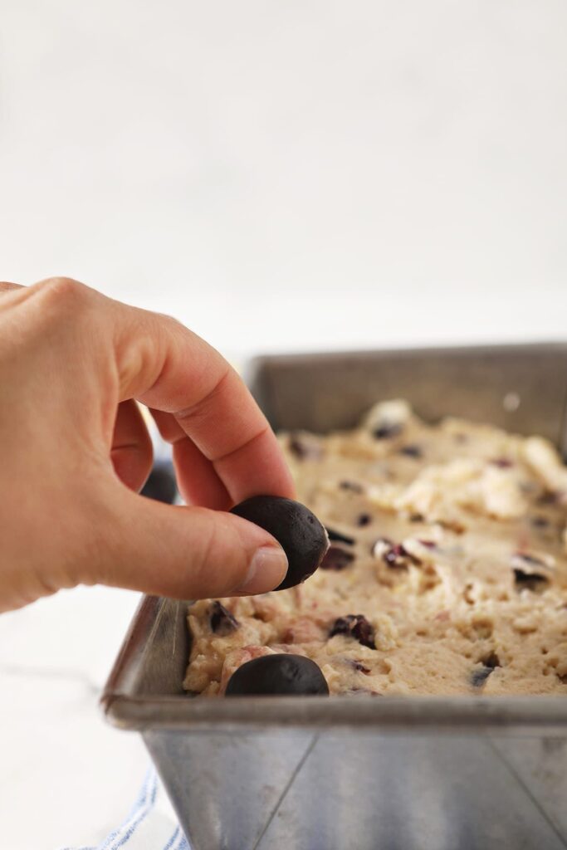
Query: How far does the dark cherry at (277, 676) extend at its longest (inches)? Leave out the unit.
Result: 0.9
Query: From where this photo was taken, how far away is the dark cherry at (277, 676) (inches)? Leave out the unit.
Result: 11.0
